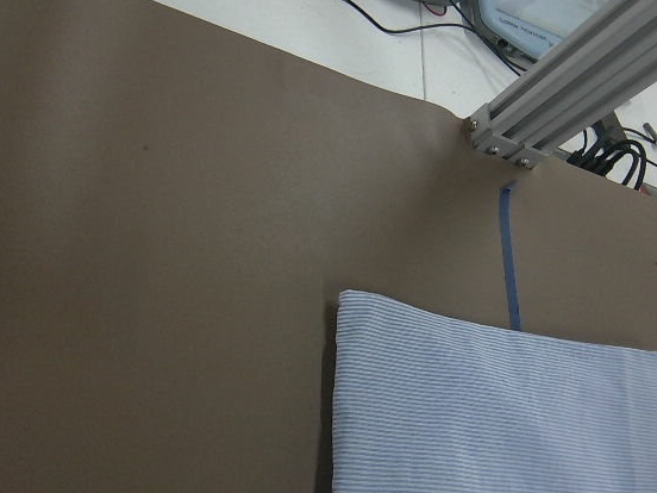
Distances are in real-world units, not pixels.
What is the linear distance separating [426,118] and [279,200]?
0.162 m

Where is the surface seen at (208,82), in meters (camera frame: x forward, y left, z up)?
(0.367, 0.080, 0.109)

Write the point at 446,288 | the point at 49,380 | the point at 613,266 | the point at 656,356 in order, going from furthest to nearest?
the point at 613,266 > the point at 656,356 > the point at 446,288 > the point at 49,380

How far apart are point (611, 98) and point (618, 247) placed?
0.158 m

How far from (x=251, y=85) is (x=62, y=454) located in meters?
0.256

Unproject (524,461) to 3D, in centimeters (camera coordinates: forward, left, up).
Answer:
(36.0, -12.6, -13.9)

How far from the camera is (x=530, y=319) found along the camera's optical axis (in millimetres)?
416

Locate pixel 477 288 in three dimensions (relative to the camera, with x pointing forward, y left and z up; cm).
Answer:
(40.4, -10.8, -3.1)

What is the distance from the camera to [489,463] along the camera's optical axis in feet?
1.141

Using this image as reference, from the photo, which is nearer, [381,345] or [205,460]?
[205,460]

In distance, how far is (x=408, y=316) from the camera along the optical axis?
0.363m

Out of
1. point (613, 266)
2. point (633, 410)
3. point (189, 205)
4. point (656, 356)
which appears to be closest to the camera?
point (189, 205)

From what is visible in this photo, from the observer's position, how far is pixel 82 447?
25.1cm

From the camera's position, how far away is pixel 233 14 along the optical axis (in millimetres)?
545

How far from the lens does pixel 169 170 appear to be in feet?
1.074

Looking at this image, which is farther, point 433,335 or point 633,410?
point 633,410

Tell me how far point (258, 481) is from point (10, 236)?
0.578 feet

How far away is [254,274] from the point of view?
12.84 inches

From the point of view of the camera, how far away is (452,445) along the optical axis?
34.0 cm

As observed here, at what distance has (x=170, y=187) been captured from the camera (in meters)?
0.324

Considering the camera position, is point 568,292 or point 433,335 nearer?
point 433,335

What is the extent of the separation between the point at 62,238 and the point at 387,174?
22.5cm

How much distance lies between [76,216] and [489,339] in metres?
0.274
